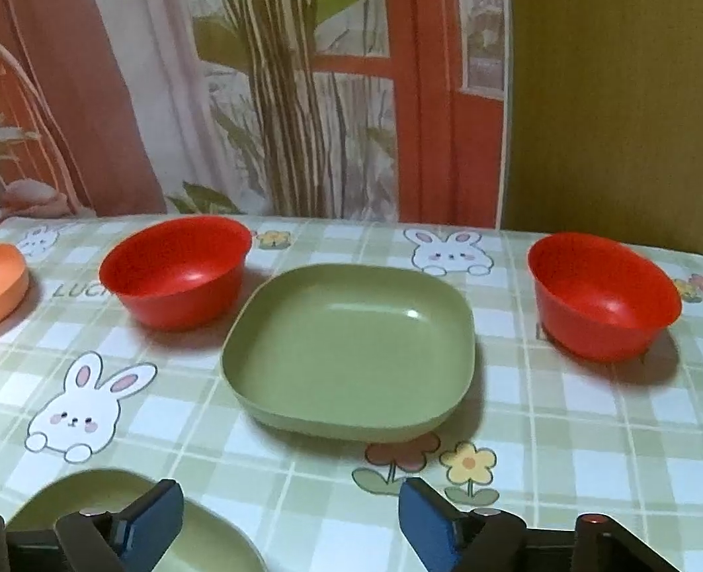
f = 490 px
Estimate depth: the point at (629, 32). (Unit: inches) Just the number.
14.5
How much distance separates the camera from the point at (185, 12)? (Unit: inches) Just the number.
16.2
Which is the more distant of the point at (342, 435) and the point at (342, 316)?
point at (342, 316)
Ranking the point at (541, 148) and the point at (480, 298) by distance from the camera, which comes out farther?
point at (541, 148)
Estimate the distance that separates the point at (134, 424) and the point at (342, 316). (Unit: inches) Just the number.
6.1
